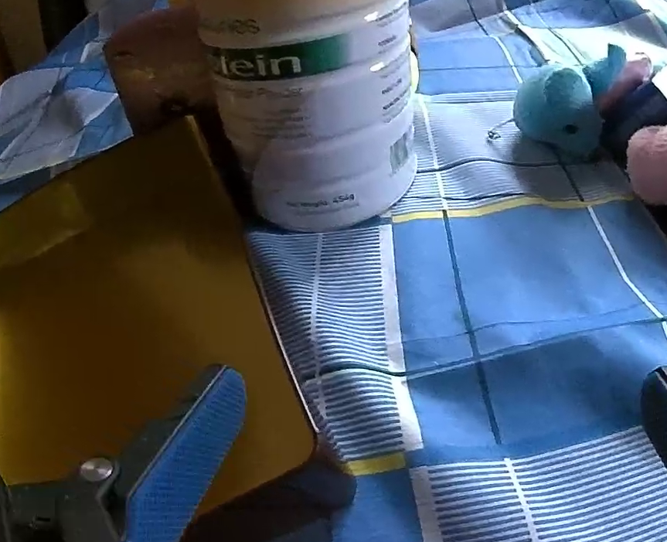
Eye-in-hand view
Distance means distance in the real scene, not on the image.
Query: Please give distance of the point at column 105, row 240 from the point at column 487, row 160.
Result: around 28.2 cm
Query: Compute the depth of the point at column 161, row 202 in camera coordinates.
Result: around 32.9 cm
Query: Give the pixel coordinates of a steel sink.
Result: not in the image
